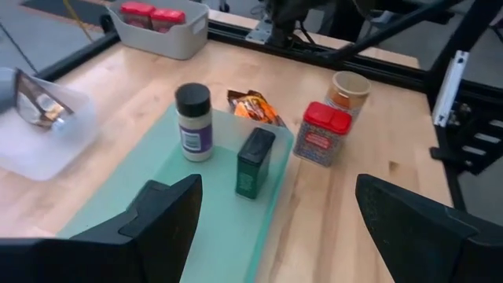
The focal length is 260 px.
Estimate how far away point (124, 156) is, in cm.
38.4
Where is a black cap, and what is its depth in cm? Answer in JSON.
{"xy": [193, 100], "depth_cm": 31.0}
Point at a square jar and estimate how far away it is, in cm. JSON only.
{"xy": [321, 134], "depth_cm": 36.4}
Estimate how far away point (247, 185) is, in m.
0.330
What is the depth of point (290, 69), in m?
0.593
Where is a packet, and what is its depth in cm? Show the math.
Position in the image: (255, 106)
Endpoints: (227, 98), (275, 111)
Span in the image = sqrt((275 - 227)^2 + (111 - 98)^2) = 50 px
Real span ≈ 9.2 cm
Depth = focal length * real span / span in the image = 260 * 9.2 / 50 = 47.8 cm
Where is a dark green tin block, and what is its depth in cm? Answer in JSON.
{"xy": [255, 160], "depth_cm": 29.4}
